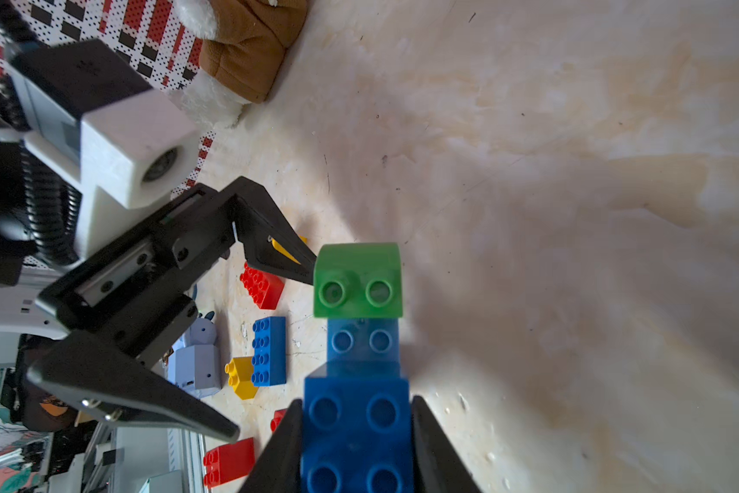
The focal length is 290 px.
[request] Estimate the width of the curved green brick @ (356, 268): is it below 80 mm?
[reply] yes
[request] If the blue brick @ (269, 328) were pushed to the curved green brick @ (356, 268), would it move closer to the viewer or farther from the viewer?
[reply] closer
